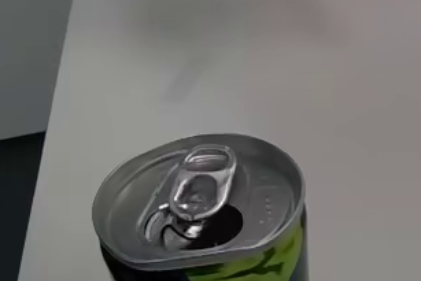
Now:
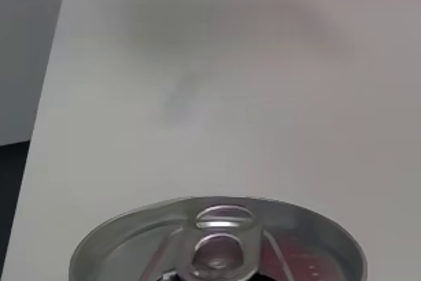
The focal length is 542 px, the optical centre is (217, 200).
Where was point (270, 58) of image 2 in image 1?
[267, 43]
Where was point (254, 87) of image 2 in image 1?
[251, 69]
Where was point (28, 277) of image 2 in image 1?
[51, 232]
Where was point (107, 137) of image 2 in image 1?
[118, 115]
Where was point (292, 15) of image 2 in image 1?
[288, 4]
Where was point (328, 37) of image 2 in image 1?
[321, 24]
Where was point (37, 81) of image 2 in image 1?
[47, 74]
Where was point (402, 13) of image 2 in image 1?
[391, 0]
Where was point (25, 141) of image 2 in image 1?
[39, 132]
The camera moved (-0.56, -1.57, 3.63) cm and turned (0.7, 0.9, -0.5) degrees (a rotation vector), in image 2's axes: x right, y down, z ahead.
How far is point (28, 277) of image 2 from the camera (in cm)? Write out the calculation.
In image 1: (51, 232)
Lens distortion: small
With the camera's turn undone = (51, 232) rotated by (-0.7, -0.9, 0.5) degrees = (41, 237)
Parallax in y = 237 − 277 = -40 px
Pixels from centre = 237 − 200 = 37 px
Depth = (focal length × move down − pixels from centre × move ahead) / parallax = (542 × (-1.57) − 37 × 3.63) / (-40) = (-850.94 − 134.31) / (-40) = -985.25 / (-40) = 24.6 cm
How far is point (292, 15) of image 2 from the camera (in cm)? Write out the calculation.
In image 1: (288, 4)
Lens distortion: small
With the camera's turn undone = (288, 4) rotated by (-0.7, -0.9, 0.5) degrees = (281, 12)
Parallax in x = 281 − 292 = -11 px
Pixels from centre = 281 − 217 = 64 px
Depth = (focal length × move right − pixels from centre × move ahead) / parallax = (542 × (-0.56) − 64 × 3.63) / (-11) = (-303.52 − 232.32) / (-11) = -535.84 / (-11) = 48.7 cm
